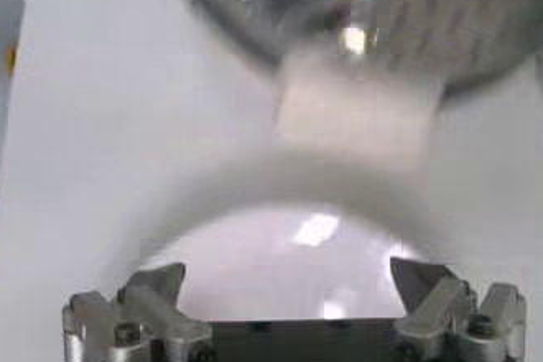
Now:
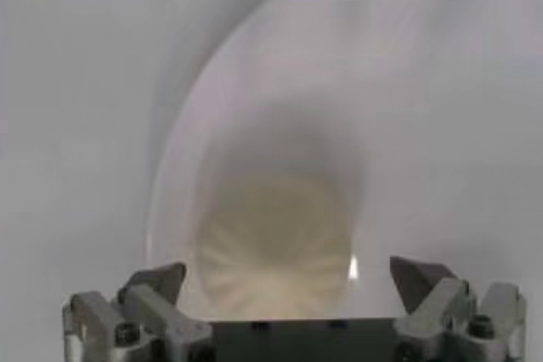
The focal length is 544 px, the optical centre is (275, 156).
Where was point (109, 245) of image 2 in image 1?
out of view
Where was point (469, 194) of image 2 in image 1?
out of view
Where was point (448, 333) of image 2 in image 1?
on the gripper
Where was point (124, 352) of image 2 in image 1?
on the gripper
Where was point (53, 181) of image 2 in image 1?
[20, 346]
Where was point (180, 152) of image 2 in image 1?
hidden
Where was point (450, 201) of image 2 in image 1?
out of view
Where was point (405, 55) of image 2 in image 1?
[263, 280]
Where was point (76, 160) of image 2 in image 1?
[38, 332]
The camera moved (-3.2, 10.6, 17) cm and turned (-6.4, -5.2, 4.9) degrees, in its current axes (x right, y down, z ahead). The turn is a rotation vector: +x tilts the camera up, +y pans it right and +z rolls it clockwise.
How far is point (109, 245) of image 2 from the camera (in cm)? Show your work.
Match in image 1: out of view, so can't triangulate
Depth by eye: about 30.3 cm
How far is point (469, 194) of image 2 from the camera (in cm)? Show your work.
Match in image 1: out of view, so can't triangulate
Depth by eye: about 29.8 cm
